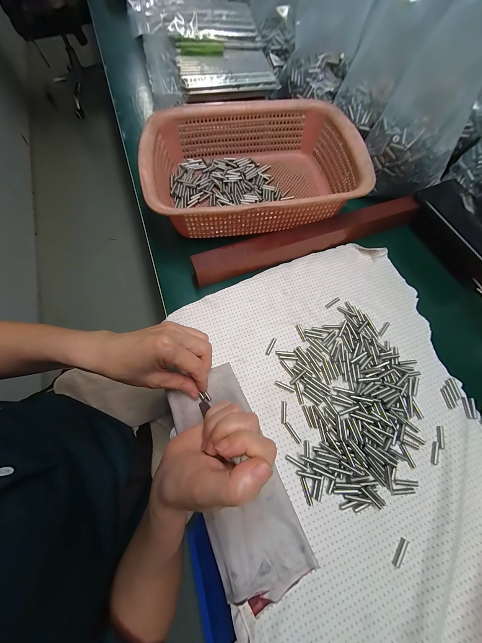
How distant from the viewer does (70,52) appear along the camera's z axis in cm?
152.8

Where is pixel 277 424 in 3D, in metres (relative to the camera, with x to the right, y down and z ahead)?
(0.040, 0.112, 0.247)

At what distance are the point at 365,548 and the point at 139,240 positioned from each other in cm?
180.2

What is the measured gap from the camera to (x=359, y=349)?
27.6cm

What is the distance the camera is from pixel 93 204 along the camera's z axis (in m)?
1.485

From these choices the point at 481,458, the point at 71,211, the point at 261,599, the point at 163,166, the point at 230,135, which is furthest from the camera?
the point at 71,211

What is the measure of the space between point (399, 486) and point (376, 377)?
10.6 cm

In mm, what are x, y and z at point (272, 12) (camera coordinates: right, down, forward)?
(61, -592, 435)

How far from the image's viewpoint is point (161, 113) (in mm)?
345

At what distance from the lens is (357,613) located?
0.621 feet

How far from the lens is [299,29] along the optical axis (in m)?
0.377

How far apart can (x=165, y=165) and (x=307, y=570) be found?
515mm

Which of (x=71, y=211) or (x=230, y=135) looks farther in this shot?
(x=71, y=211)

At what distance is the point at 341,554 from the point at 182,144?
56.6 cm

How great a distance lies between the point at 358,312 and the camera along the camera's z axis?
30.4 cm

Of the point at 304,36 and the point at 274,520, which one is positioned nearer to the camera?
the point at 274,520

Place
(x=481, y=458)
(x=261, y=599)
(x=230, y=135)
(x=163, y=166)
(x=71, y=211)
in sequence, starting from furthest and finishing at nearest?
(x=71, y=211)
(x=230, y=135)
(x=163, y=166)
(x=481, y=458)
(x=261, y=599)

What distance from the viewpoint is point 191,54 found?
1.154 feet

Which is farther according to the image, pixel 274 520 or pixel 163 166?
pixel 163 166

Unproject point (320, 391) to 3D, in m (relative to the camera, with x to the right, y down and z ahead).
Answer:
(0.090, 0.079, 0.258)

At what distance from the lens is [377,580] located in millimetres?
199

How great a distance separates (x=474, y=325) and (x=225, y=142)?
22.83 inches

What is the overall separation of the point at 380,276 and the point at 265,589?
370mm
